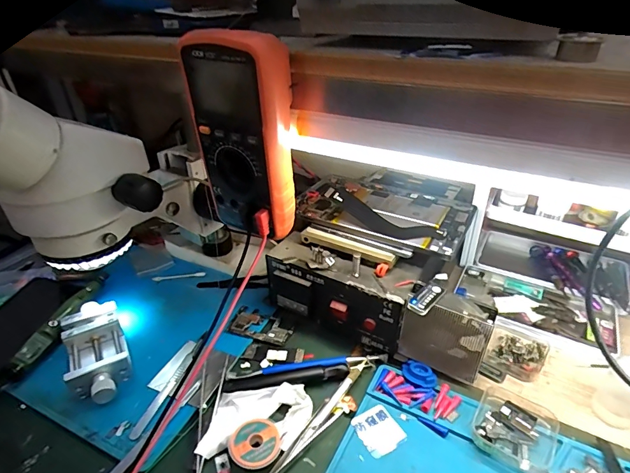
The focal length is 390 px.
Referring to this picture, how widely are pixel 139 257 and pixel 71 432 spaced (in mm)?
275

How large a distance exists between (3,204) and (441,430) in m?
0.428

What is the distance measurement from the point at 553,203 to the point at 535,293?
117mm

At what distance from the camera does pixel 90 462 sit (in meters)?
0.333

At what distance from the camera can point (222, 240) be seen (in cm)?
55.9

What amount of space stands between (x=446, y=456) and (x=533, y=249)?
0.357m

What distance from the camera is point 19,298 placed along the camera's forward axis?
47.7 centimetres

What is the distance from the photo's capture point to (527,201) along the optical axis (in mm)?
489

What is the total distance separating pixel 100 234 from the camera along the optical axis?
37.1 centimetres

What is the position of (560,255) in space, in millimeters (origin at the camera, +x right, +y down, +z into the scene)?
(350, 27, 554)

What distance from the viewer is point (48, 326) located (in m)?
0.431

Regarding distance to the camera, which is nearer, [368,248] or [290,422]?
[290,422]

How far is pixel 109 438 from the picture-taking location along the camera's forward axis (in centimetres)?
35.2

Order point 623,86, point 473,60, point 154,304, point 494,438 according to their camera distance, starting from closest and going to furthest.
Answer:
point 623,86 < point 473,60 < point 494,438 < point 154,304

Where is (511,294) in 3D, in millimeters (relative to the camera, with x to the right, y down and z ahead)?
(255, 75, 506)

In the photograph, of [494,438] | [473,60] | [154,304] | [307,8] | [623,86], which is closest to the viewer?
[623,86]

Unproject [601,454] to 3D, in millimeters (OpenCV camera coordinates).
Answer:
(240, 182, 325)

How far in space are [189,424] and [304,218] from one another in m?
0.247

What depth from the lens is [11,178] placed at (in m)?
0.348

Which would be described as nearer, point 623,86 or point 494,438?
point 623,86

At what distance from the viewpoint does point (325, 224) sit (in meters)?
0.450

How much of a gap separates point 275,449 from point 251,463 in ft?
0.071
